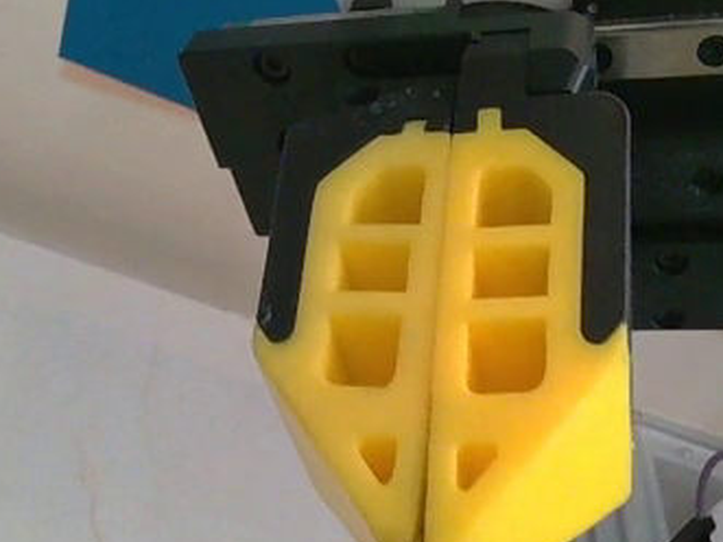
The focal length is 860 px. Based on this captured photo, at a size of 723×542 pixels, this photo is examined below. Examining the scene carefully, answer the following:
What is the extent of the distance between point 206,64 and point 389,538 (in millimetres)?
88

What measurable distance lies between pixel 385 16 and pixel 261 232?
5.1cm

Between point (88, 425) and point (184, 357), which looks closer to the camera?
point (88, 425)

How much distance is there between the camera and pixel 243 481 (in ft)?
1.923

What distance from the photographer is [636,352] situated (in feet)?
2.537

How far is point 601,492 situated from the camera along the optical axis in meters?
0.113

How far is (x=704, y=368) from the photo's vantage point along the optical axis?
0.773 m

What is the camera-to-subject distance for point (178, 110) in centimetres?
71.2

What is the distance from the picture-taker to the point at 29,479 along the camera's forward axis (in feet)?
1.762

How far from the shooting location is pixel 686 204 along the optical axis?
0.153 m

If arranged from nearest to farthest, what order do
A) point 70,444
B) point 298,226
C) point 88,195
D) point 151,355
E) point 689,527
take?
point 298,226, point 689,527, point 70,444, point 151,355, point 88,195

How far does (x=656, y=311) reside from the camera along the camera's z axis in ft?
0.545

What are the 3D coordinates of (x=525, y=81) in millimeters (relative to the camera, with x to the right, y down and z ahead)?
(24, -28, 127)

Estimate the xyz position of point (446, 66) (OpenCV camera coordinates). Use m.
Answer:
(0.014, -0.033, 0.142)

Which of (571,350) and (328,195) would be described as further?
(328,195)

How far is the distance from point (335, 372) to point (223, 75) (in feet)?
0.203

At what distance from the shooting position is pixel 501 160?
12.0 centimetres

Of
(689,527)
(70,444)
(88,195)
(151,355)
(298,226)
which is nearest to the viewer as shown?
(298,226)

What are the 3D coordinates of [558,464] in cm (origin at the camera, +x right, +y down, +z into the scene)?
(2.4, 2.4, 10.3)

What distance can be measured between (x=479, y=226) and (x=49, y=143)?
26.90 inches

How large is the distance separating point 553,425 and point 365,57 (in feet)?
0.239

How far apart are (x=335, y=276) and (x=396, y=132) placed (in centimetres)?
2.5

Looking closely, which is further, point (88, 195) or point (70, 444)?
point (88, 195)
